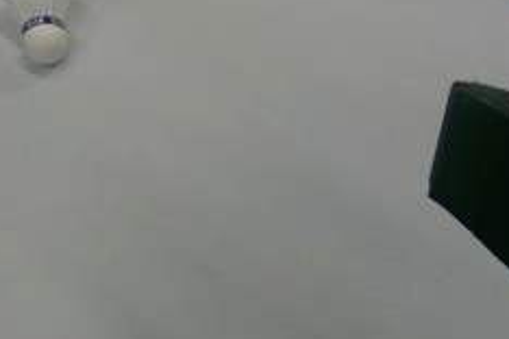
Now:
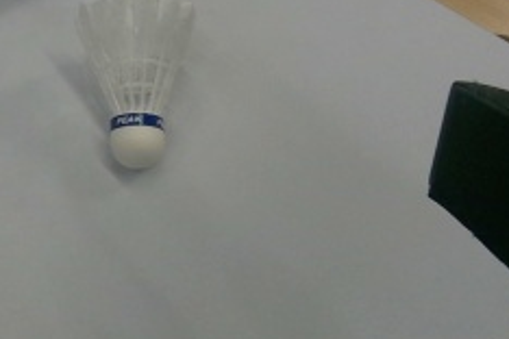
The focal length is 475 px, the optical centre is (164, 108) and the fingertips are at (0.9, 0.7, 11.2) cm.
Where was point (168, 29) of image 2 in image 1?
out of view
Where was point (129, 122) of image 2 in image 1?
[33, 24]
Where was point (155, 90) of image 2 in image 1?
out of view
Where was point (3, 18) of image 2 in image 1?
out of view
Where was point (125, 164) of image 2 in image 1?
[36, 59]
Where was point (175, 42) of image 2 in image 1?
out of view
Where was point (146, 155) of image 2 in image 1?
[51, 47]
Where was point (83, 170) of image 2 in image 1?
[7, 75]
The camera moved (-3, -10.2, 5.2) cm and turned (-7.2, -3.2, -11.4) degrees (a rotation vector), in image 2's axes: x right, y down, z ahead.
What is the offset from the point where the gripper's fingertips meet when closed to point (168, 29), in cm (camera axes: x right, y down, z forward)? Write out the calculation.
Match in image 1: out of view, so can't triangulate
Depth by eye: about 22.3 cm
Right of the camera = (x - centre x) * depth / focal length = (168 - 164) * 22.3 / 475 = 0.2 cm
Down from the camera = (y - centre y) * depth / focal length = (29 - 108) * 22.3 / 475 = -3.7 cm
Offset = (right, down, depth) - fingertips = (0.2, -3.7, 22.3) - (0.9, 0.7, 11.2) = (-0.7, -4.4, 11.1) cm
Between the fingers? no
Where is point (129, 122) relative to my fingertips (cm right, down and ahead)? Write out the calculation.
Match in image 1: (33, 24)
Lens distortion: small
Corrected for the turn = (33, 24) rotated by (7.2, 3.2, 11.4) degrees = (83, -60)
Shift in y = -60 - 122 = -182 px
Pixels from centre = -60 - 108 = -168 px
Depth = (focal length * move down - pixels from centre * move ahead) / shift = (475 * (-10.2) - (-168) * 5.2) / (-182) = (-4845 - (-873.6)) / (-182) = -3971.4 / (-182) = 21.8 cm
Right of the camera = (x - centre x) * depth / focal length = (129 - 164) * 21.8 / 475 = -1.6 cm
Down from the camera = (y - centre y) * depth / focal length = (122 - 108) * 21.8 / 475 = 0.6 cm
Offset = (right, down, depth) - fingertips = (-1.6, 0.6, 21.8) - (0.9, 0.7, 11.2) = (-2.5, -0.1, 10.6) cm
Between the fingers? no
